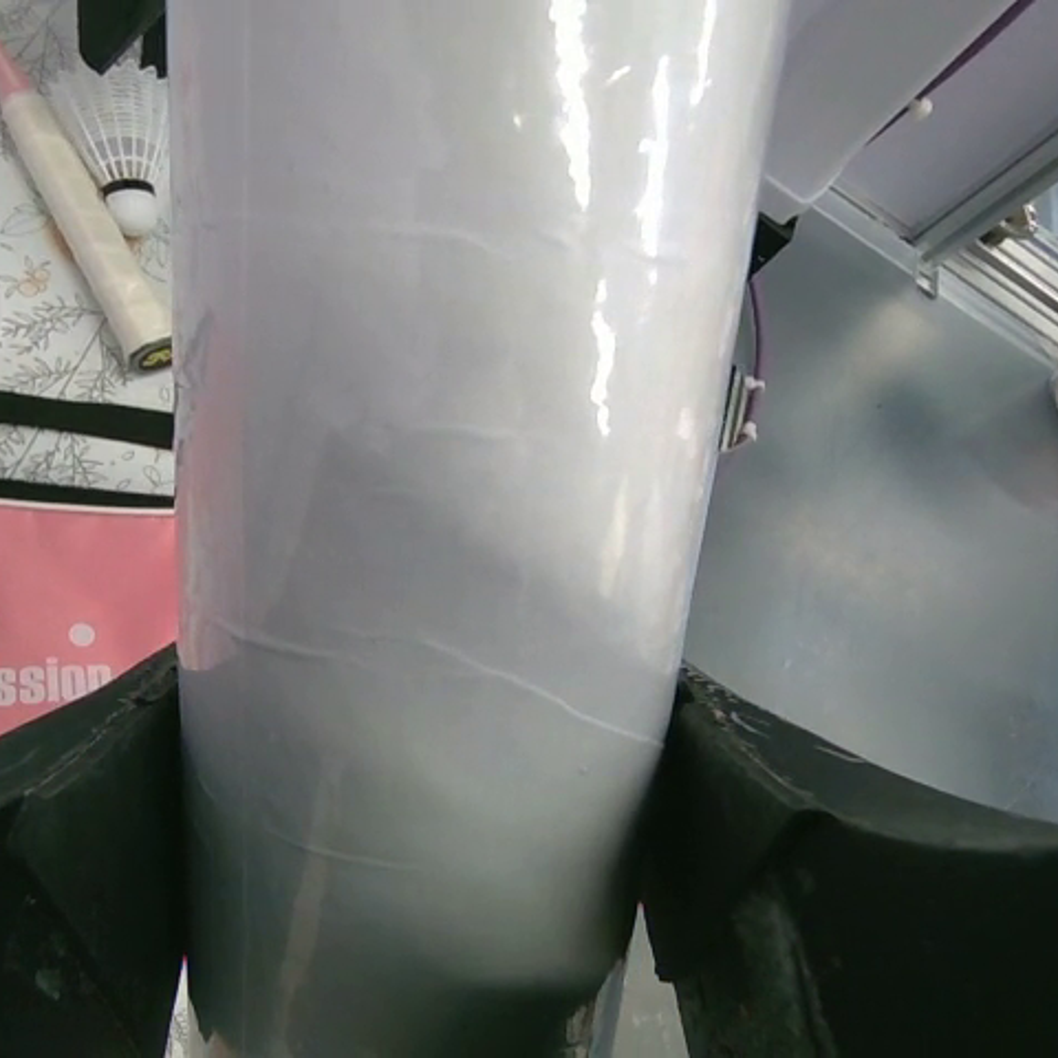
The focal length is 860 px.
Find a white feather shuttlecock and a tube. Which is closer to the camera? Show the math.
White feather shuttlecock: at (113, 111), depth ≈ 46.5 cm
Tube: at (461, 252), depth ≈ 7.2 cm
Compare the depths: 7.2 < 46.5
Answer: tube
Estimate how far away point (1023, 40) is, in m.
0.62
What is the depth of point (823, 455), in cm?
60.7
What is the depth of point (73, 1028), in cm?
8.2
